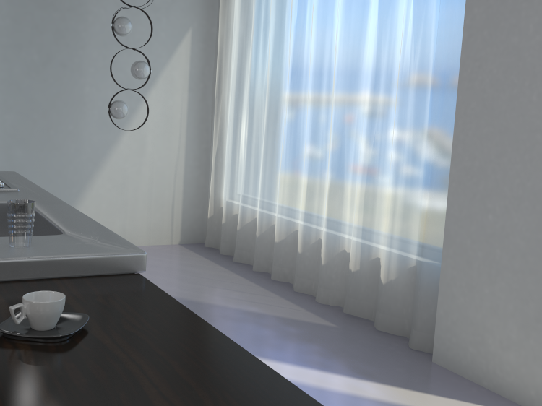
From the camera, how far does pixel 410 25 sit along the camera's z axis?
3836 millimetres

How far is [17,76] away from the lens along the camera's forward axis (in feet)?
17.8

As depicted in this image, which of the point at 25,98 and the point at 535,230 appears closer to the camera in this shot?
the point at 535,230

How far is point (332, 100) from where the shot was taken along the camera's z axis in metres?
4.56

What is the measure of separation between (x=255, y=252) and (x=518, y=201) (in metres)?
2.68

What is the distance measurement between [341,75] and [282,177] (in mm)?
1042

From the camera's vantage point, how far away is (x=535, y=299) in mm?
3076

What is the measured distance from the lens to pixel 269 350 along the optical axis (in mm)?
3643

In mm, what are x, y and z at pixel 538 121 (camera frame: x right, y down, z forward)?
(1252, -386, 3044)

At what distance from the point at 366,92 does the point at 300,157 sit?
91 cm

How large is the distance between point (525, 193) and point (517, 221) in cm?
14

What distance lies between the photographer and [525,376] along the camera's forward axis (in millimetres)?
3128

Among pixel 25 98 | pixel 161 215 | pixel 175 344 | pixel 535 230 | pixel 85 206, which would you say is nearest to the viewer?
pixel 175 344

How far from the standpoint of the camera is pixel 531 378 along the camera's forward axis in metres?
3.10

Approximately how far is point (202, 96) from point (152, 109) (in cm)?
55

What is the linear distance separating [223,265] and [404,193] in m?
2.19

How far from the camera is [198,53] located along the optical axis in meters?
6.23

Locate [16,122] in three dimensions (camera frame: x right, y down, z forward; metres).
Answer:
(-2.21, -0.70, 5.47)

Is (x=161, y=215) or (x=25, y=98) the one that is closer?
(x=25, y=98)

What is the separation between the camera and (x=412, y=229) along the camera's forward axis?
3.93 metres

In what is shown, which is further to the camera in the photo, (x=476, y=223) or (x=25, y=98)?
(x=25, y=98)

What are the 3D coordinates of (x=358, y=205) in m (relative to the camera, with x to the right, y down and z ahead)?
(0.57, 0.02, 4.26)

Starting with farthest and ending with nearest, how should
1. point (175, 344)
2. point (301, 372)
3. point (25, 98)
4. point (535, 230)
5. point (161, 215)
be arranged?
1. point (161, 215)
2. point (25, 98)
3. point (301, 372)
4. point (535, 230)
5. point (175, 344)
